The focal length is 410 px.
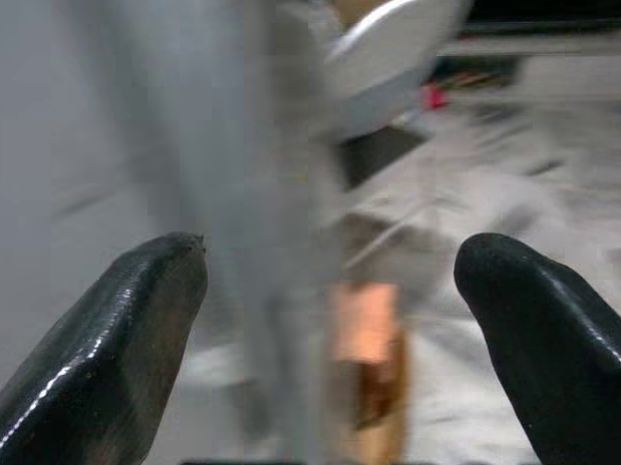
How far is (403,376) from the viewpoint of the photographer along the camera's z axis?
0.88m

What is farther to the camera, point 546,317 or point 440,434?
point 440,434

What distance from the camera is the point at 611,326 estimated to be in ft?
0.21

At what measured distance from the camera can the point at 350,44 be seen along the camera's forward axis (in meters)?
0.68

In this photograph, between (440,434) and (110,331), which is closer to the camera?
(110,331)

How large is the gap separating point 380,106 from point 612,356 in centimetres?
94.1

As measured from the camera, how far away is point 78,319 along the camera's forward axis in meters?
0.06

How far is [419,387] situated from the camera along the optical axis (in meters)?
0.90

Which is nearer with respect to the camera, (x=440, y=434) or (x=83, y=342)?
(x=83, y=342)

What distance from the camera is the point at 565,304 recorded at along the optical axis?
0.07 metres

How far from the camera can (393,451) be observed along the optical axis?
30.72 inches

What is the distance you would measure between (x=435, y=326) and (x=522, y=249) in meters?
0.99

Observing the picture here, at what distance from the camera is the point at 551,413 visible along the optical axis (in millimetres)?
70

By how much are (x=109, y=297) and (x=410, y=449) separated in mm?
894

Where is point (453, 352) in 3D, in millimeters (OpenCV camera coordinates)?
(336, 281, 956)

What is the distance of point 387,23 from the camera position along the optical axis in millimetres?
721

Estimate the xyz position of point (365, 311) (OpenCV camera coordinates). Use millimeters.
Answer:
(115, 164, 851)

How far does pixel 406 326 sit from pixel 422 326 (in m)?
0.04

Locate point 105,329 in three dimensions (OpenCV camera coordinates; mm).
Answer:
(-31, 15, 62)

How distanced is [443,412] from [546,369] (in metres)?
0.90
